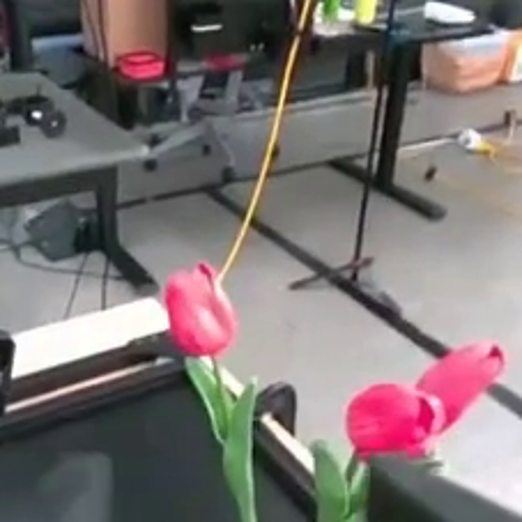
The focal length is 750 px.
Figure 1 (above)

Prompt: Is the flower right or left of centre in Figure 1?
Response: Right.

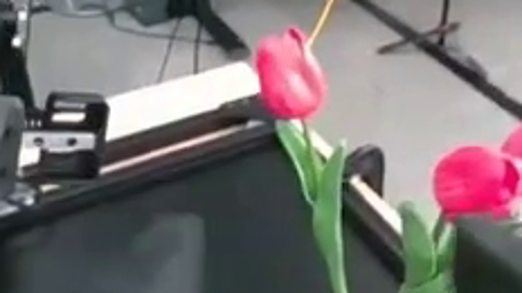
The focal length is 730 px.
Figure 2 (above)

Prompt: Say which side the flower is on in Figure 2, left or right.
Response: Right.

